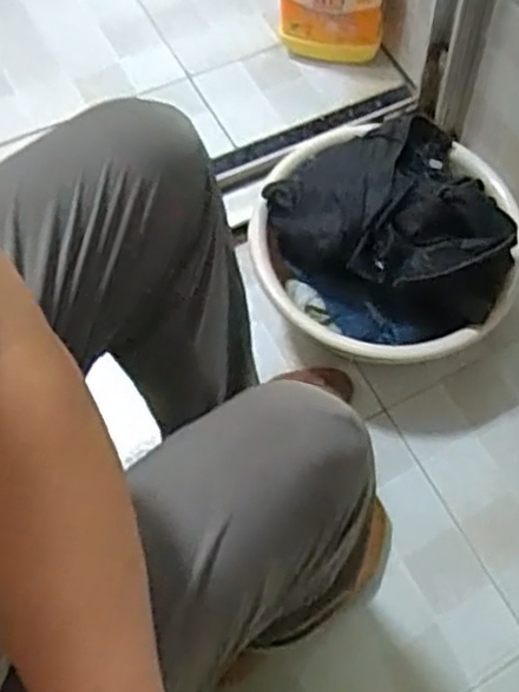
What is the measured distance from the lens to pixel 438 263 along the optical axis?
2.613 feet

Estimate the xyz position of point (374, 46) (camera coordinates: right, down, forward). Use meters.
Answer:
(0.166, -0.431, 1.092)

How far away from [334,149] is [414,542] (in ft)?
1.52

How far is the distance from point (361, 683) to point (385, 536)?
0.15 meters

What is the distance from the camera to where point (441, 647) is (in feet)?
2.65

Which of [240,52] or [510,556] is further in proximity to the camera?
[240,52]

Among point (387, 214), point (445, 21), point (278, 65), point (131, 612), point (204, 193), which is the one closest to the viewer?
point (131, 612)

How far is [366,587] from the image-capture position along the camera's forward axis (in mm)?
841

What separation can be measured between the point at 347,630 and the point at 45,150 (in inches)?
22.02

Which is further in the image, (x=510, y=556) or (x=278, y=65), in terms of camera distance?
(x=278, y=65)

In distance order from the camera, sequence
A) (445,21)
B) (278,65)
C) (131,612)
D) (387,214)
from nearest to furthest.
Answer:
(131,612), (387,214), (445,21), (278,65)

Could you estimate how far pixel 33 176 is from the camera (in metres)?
0.60

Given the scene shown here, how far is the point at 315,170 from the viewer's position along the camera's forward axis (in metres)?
0.90

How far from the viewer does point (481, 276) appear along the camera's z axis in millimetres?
771

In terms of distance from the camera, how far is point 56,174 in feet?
1.95

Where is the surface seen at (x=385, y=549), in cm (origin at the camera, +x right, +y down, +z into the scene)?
(13.9, 22.3, 85.5)

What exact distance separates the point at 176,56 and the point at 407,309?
1.856 ft

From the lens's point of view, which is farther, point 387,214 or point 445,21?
point 445,21

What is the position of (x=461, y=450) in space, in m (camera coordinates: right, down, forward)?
(0.235, 0.121, 0.886)

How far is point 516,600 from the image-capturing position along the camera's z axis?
2.681ft

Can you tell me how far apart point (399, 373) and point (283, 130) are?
1.298 feet

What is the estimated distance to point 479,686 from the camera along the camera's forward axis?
78.1 centimetres

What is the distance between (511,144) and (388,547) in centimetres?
51.7
